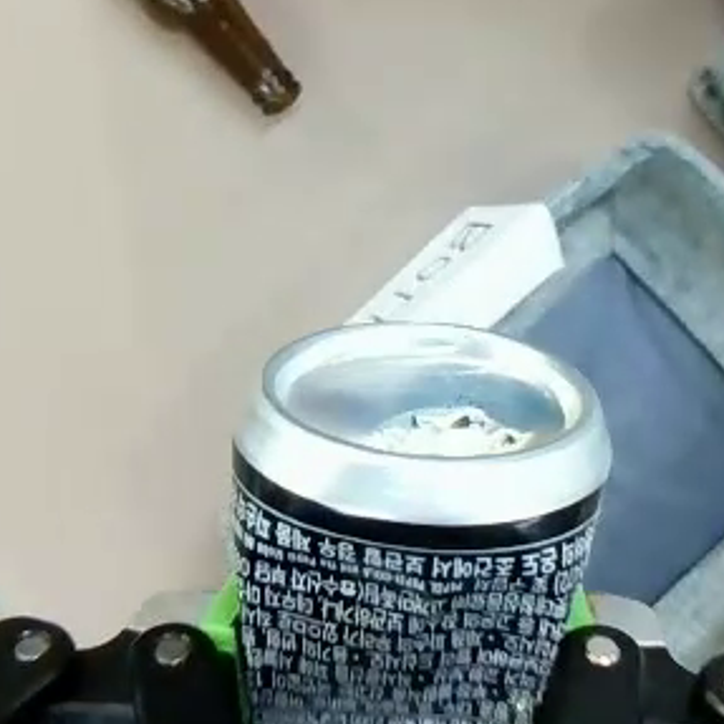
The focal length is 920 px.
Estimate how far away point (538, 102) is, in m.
0.509
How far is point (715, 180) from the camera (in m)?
0.402
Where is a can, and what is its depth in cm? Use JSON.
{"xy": [420, 465], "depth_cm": 9.7}
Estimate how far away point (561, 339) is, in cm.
48.7
